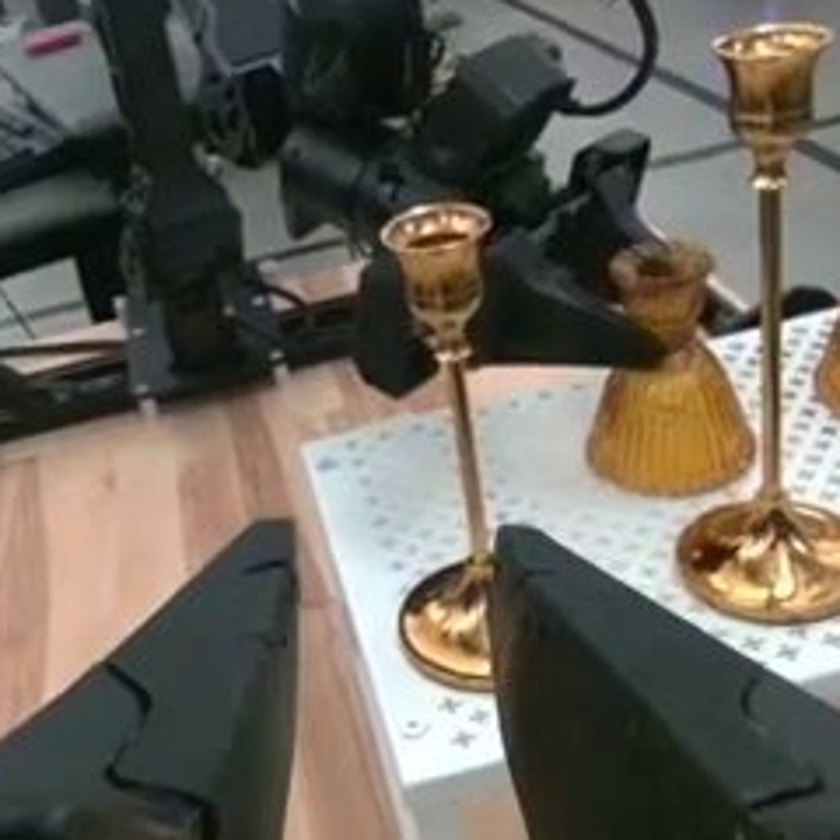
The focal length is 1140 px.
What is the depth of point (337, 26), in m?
0.488
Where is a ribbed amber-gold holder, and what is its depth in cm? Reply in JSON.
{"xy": [673, 439], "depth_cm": 46.4}
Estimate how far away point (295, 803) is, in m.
0.540
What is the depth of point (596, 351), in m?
0.465
